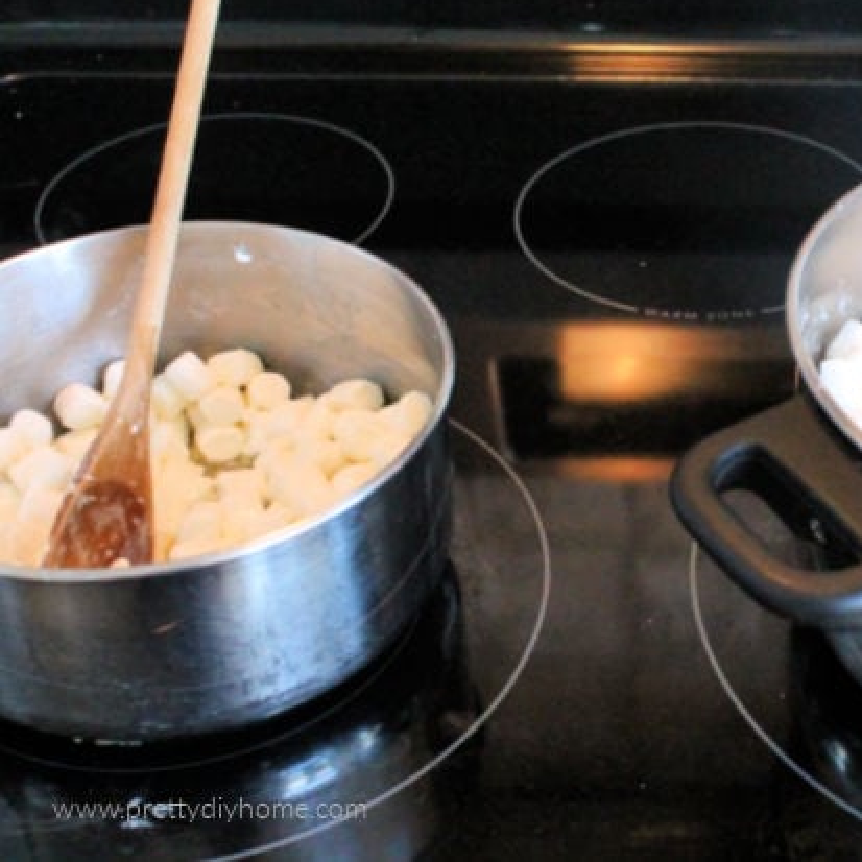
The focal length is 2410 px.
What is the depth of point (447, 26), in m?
1.097
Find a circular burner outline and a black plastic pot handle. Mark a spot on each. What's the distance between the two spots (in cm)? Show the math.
Circular burner outline: at (228, 115), depth ~ 107.8 cm
Black plastic pot handle: at (833, 522), depth ~ 73.6 cm
Gap across the image ~ 30.3 cm
Depth gap = 107.8 - 73.6 = 34.2 cm
Distance = sqrt(gap across the image**2 + depth gap**2) = sqrt(30.3**2 + 34.2**2) = 45.7 cm
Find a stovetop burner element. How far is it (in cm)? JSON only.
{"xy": [228, 176], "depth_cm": 105.1}
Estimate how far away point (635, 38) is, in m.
1.098
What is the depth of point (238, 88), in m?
1.091
